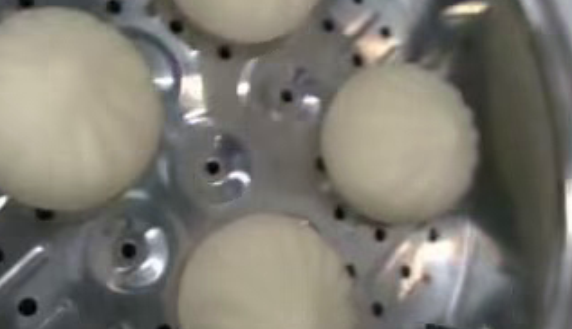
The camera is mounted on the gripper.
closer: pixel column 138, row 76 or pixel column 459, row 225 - Pixel column 138, row 76
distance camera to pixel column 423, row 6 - 300 mm
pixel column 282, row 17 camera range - 259 mm
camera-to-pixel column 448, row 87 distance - 270 mm
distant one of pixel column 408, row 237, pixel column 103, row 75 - Pixel column 408, row 237
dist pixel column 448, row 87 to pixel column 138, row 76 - 136 mm
